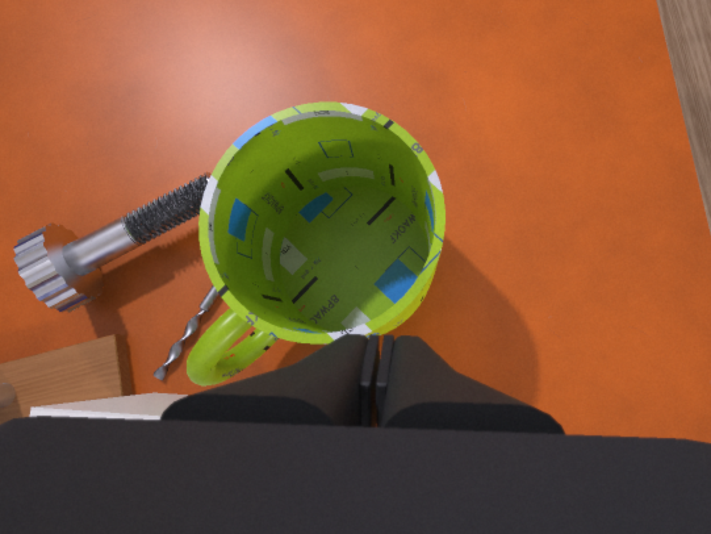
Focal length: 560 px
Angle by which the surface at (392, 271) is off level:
0 deg
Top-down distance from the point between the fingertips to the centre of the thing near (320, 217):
5.4 centimetres
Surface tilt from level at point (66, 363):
0 deg
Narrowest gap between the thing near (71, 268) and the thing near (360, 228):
2.3 centimetres
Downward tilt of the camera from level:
78 deg
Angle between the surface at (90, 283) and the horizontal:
90 deg
